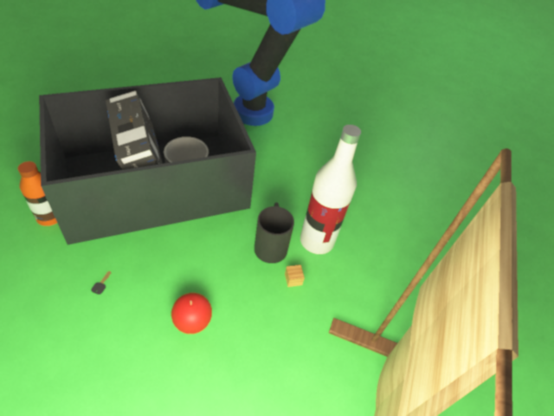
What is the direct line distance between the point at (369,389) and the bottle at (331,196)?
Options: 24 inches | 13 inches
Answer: 13 inches
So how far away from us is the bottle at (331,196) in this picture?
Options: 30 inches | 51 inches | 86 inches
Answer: 30 inches
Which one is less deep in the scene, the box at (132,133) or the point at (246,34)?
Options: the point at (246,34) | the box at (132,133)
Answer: the box at (132,133)
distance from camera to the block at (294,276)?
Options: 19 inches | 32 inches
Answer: 32 inches
